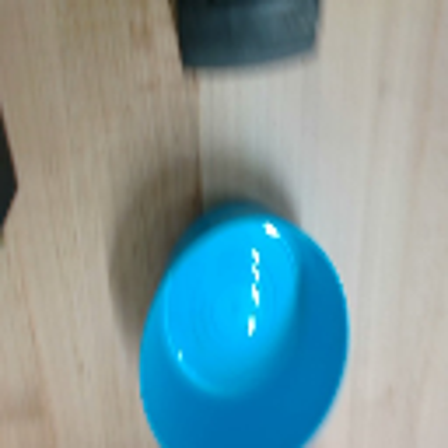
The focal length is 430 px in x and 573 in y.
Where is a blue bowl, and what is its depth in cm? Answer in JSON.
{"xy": [246, 344], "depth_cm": 27.8}
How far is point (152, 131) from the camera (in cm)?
23.6
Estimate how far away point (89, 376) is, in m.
0.275
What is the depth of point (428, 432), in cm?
32.2
